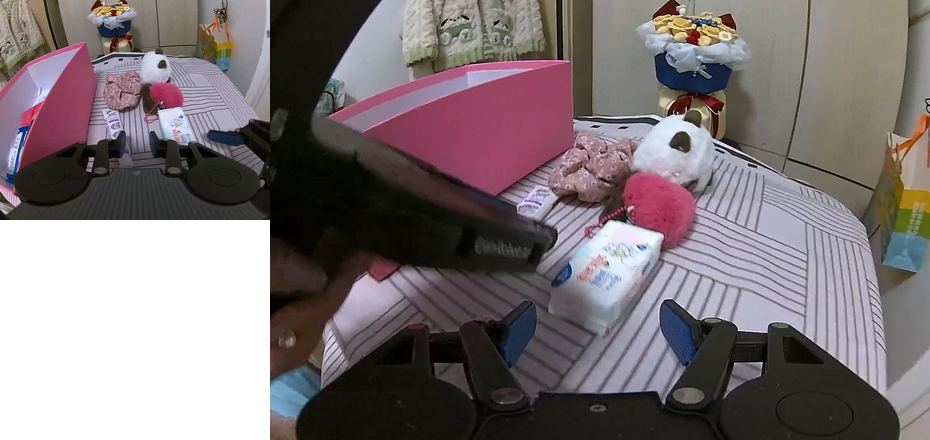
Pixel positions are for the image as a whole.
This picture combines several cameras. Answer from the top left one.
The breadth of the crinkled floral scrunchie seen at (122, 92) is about 80 millimeters.
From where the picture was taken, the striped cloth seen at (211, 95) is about 251 millimeters away.
